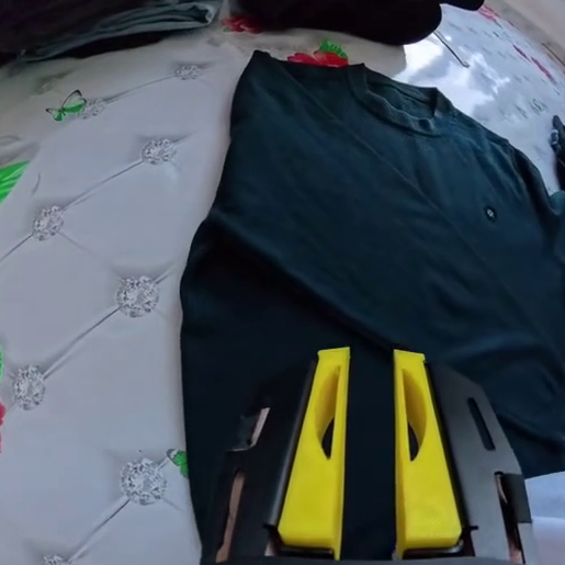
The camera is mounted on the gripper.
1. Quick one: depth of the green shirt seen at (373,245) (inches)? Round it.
10 inches
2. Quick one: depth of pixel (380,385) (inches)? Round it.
9 inches
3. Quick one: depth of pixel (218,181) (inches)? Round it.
11 inches
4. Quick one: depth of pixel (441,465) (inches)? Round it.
2 inches
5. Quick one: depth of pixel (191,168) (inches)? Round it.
11 inches
